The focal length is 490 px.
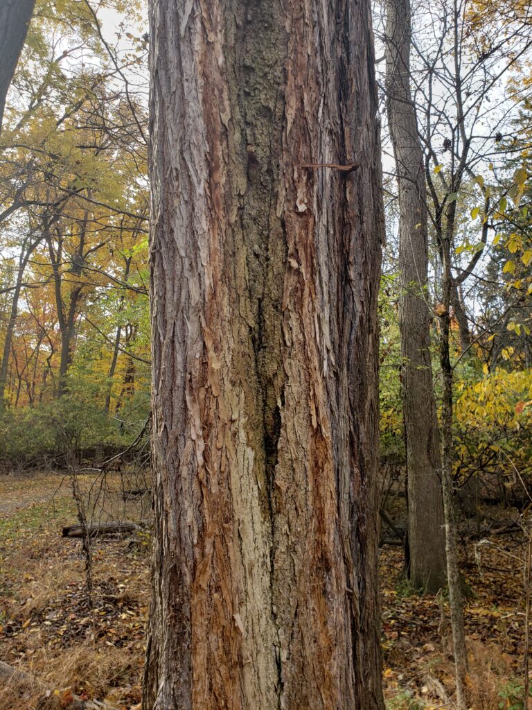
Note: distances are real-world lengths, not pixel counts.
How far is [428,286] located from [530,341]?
6.94m

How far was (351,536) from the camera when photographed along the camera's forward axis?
1449 millimetres

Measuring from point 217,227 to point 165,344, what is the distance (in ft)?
1.22

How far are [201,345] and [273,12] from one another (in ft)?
3.33

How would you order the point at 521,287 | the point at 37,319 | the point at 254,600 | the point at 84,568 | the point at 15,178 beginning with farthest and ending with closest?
1. the point at 37,319
2. the point at 15,178
3. the point at 84,568
4. the point at 521,287
5. the point at 254,600

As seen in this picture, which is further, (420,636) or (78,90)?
(78,90)

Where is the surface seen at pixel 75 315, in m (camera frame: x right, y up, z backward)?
(-9.39, 1.96, -24.12)

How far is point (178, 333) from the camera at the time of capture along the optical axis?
1404 mm

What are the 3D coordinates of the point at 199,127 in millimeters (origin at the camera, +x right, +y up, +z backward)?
(-194, 659, -1419)

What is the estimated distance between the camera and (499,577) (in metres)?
7.02

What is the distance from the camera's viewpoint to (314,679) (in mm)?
1282

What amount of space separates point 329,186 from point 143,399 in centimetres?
1208

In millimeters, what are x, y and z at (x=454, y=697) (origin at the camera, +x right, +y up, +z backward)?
(1349, -2442, -3502)

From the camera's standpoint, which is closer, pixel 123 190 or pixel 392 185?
pixel 392 185

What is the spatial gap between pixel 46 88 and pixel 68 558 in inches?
314

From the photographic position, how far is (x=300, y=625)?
1294mm

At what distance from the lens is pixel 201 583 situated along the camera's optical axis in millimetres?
1311

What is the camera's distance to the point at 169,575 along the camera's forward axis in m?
1.36

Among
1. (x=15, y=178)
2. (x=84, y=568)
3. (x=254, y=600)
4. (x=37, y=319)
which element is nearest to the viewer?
(x=254, y=600)

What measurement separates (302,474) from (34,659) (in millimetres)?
3849

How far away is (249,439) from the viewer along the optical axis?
1.36 metres

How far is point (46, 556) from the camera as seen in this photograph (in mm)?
7211

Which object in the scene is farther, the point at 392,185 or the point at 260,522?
the point at 392,185
